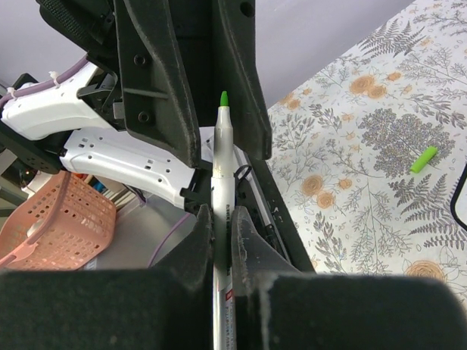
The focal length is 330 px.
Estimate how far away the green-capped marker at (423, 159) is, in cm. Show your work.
True span ≈ 4.4 cm
Endpoints: (413, 171), (434, 147)
Apparent span = √((434 − 413)² + (171 − 147)²) = 32 px
Depth = focal length × true span / apparent span = 330 × 4.4 / 32 = 45.4 cm
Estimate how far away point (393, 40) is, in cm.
61.5
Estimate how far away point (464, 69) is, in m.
0.488
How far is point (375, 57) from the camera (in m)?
0.619
